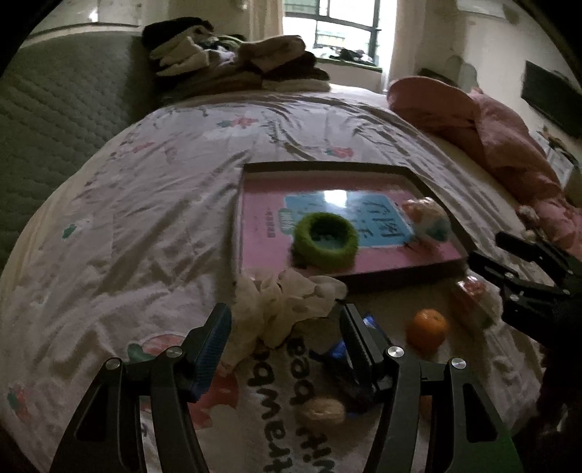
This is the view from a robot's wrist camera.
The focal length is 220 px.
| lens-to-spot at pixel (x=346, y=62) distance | 200 cm |
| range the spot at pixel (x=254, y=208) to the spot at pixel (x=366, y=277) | 18 cm |
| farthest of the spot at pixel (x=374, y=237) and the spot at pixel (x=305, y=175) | The spot at pixel (x=305, y=175) |
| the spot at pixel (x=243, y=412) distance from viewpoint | 14 cm |
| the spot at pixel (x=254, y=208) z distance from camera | 30 cm |
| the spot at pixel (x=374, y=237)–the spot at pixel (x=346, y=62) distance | 294 cm |
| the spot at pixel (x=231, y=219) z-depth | 29 cm |
